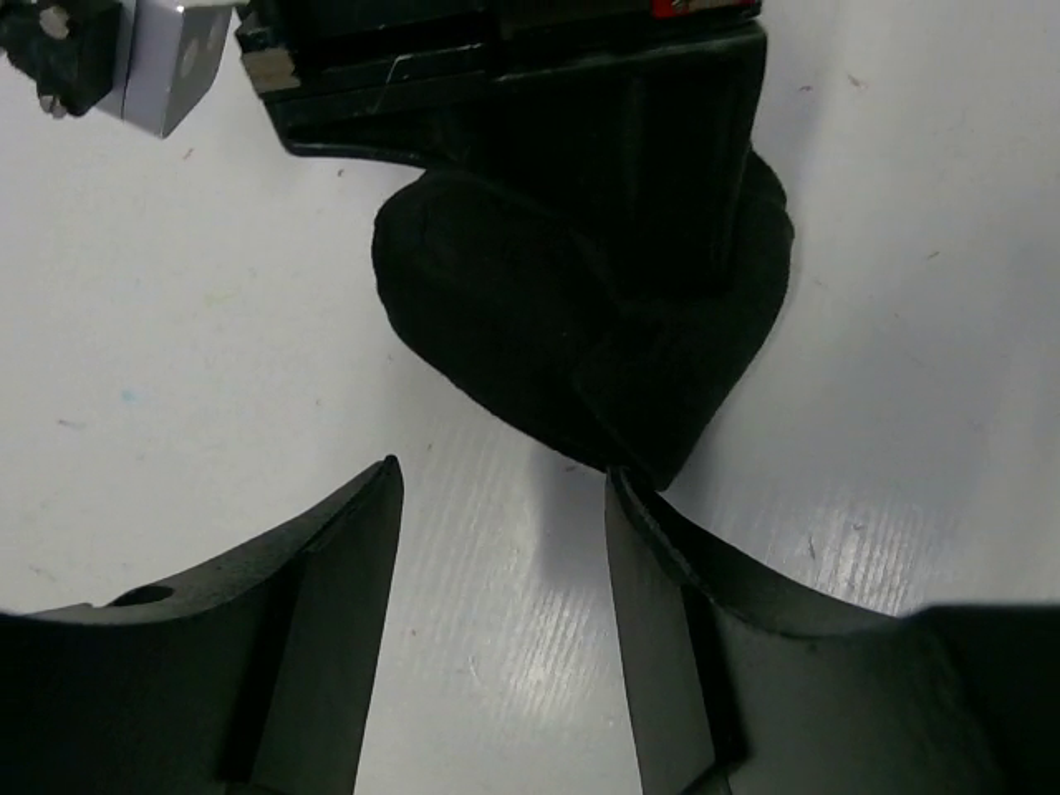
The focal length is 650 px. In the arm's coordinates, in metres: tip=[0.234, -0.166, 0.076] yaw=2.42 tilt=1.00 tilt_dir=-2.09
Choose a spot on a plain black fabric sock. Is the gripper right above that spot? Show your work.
Plain black fabric sock: at (494, 290)
Where the gripper would land: (572, 474)
Gap right in the image ≈ -0.022 m
Gap up in the image ≈ 0.058 m
Image right, in the arm's axes = (cos(yaw), sin(yaw)) = (cos(2.42), sin(2.42)) = (-0.751, 0.661)
Image up, in the arm's axes = (-sin(yaw), cos(yaw)) = (-0.661, -0.751)
Move = gap right * image right + gap up * image up = -0.022 * (-0.751, 0.661) + 0.058 * (-0.661, -0.751) = (-0.022, -0.058) m
New position = tip + move = (0.234, -0.166) + (-0.022, -0.058) = (0.212, -0.224) m
Distance to move = sqrt((-0.022)^2 + (-0.058)^2) = 0.062 m
Lined up (within 0.02 m)? 0.062 >= 0.02, so no
